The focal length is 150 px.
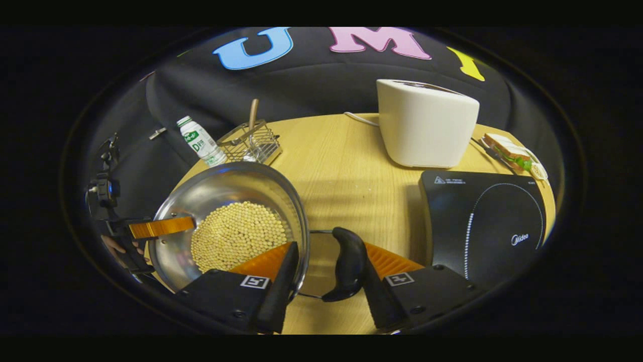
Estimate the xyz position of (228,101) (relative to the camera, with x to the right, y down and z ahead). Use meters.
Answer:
(-0.443, -0.493, 0.461)

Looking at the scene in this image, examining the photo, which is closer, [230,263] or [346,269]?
[346,269]

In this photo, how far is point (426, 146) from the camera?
16.9 cm

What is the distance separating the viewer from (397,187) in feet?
0.70

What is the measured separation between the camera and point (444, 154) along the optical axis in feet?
0.54

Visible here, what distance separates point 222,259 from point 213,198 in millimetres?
115

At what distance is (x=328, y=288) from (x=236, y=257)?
0.421 feet

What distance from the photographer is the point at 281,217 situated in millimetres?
188

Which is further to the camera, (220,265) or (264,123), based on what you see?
(264,123)

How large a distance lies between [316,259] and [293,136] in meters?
0.36

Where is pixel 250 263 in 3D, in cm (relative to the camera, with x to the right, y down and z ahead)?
(-5.4, 6.1, 9.4)

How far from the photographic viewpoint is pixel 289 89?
521 millimetres

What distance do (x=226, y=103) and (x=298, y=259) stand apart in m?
0.78

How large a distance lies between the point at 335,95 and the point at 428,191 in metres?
0.61

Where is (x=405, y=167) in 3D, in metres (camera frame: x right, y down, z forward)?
(0.147, -0.052, 0.236)

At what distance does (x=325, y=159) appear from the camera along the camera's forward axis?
0.29 m

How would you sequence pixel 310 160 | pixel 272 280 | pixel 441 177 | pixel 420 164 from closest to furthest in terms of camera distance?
pixel 272 280
pixel 441 177
pixel 420 164
pixel 310 160

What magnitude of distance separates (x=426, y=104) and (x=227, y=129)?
0.84 m

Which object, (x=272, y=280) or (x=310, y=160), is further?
(x=310, y=160)

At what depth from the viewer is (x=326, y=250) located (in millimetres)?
176

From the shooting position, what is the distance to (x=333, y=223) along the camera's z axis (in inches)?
7.93

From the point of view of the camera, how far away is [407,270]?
7.6 centimetres

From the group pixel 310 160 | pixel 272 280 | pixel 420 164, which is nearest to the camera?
pixel 272 280
